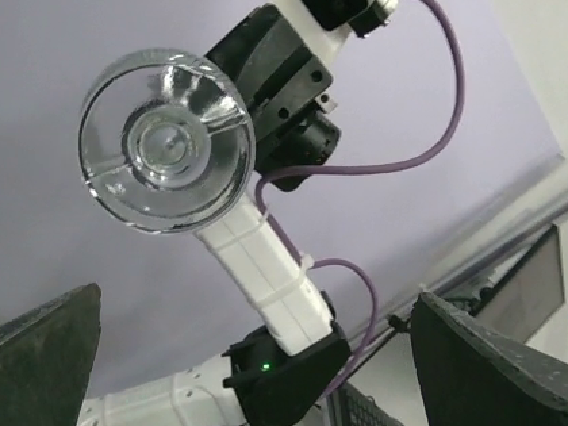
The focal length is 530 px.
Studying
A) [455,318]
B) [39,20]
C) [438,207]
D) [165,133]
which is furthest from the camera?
[438,207]

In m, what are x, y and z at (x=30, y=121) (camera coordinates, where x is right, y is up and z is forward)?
(-0.348, 0.126, 0.722)

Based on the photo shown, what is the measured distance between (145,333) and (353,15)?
0.64 meters

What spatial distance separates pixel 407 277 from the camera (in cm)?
87.8

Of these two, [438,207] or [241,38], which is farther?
[438,207]

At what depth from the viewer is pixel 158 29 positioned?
2.321ft

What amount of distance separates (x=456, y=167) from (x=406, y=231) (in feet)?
0.42

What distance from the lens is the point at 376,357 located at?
960 millimetres

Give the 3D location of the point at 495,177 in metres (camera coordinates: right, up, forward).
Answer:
(0.346, 0.057, 0.872)

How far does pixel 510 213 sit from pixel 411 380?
1.170ft

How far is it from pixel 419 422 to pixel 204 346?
473 mm

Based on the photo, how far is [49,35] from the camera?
2.286 feet

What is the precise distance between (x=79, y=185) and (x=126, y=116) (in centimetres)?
60.0

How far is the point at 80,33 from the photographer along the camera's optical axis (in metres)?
0.70

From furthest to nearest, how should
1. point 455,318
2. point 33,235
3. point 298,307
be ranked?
point 33,235
point 298,307
point 455,318

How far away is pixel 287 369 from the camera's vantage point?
18.89 inches

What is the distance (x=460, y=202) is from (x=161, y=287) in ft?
1.62

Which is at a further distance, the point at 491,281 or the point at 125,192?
the point at 491,281

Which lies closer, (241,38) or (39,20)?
(241,38)

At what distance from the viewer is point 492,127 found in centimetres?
84.2

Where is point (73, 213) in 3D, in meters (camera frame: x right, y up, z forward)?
(-0.305, 0.000, 0.761)

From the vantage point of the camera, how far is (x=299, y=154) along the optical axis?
1.399 ft

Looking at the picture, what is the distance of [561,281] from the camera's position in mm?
836
